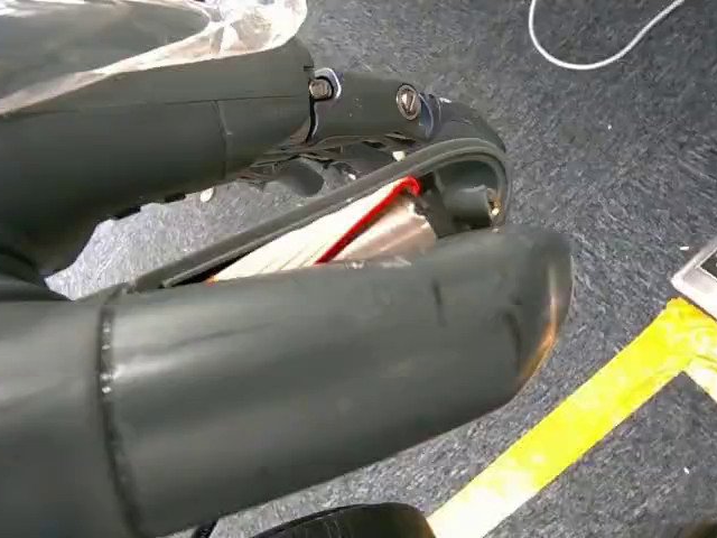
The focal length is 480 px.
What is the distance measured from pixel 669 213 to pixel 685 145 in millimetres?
109

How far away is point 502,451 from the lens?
0.59 metres

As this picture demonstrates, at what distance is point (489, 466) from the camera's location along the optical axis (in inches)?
23.04

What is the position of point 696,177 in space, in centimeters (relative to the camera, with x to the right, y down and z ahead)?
(43.9, -11.9, 60.0)

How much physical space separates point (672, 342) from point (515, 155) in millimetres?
379

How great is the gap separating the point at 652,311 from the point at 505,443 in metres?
0.24

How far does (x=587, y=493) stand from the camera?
51.5 centimetres

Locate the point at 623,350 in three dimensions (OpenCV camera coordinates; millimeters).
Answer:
(318, 98, 559)

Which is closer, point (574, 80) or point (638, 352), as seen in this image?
point (638, 352)

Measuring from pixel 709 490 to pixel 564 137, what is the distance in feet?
1.69

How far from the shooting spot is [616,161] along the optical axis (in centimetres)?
67.2

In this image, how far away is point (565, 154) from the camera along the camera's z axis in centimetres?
72.5

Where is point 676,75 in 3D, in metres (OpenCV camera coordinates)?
(0.468, -0.285, 0.681)

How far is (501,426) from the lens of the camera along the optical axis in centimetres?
59.9

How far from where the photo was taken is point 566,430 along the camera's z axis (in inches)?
21.87

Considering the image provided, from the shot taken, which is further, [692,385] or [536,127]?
[536,127]

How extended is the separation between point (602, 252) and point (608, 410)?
208mm

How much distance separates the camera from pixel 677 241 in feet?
1.90

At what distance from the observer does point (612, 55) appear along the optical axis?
0.76 meters

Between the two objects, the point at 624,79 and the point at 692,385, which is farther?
the point at 624,79

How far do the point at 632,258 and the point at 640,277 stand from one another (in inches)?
1.13
